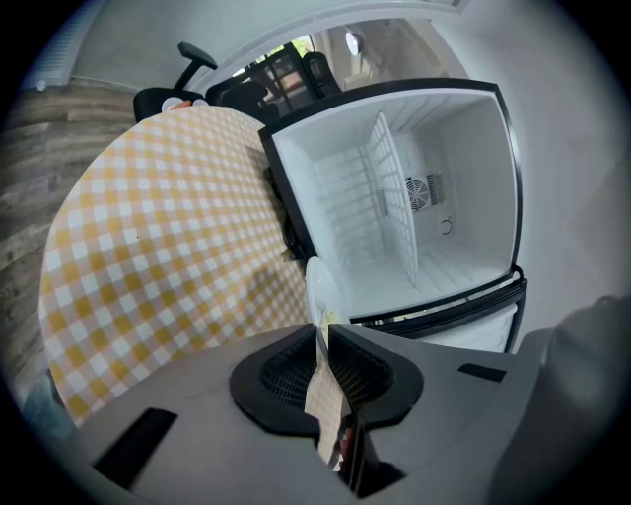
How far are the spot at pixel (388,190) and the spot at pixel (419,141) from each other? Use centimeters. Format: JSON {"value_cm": 19.1}
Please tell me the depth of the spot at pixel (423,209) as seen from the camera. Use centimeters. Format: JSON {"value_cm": 37.4}
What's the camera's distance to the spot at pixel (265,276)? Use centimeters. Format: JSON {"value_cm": 19.5}
